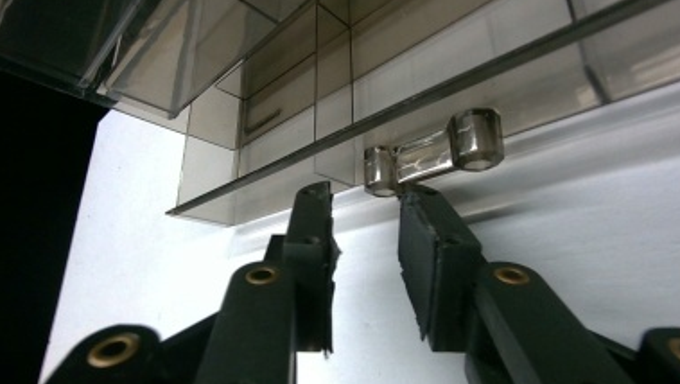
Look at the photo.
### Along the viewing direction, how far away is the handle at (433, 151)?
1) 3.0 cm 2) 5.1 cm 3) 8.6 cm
3

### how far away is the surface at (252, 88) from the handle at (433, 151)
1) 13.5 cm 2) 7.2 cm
1

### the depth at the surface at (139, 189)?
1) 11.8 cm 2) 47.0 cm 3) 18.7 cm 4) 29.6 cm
4

